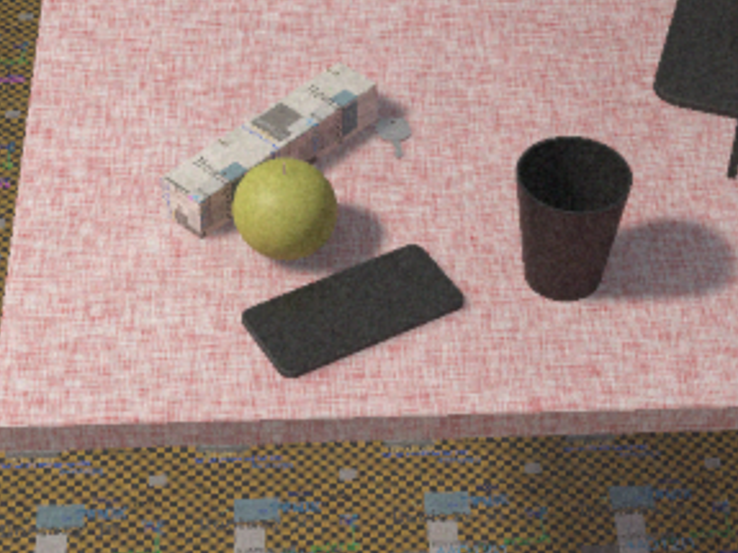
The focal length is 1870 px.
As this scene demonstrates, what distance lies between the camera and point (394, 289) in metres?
1.408

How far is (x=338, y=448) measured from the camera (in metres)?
2.426

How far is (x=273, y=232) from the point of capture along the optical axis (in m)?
1.394

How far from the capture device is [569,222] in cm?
133.8

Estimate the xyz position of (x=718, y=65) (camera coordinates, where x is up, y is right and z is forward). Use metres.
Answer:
(0.183, 0.302, 1.603)

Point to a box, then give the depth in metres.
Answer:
(263, 140), 1.479 metres

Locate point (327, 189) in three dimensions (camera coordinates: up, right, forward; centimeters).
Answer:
(6.5, -3.0, 141.1)

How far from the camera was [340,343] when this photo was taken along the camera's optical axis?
1368 millimetres

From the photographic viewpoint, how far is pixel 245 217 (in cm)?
140.2

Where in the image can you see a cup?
(569, 240)

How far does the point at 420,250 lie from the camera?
1438mm

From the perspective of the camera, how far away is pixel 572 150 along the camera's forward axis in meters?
1.395

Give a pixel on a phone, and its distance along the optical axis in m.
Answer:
[351, 309], 1.392 m
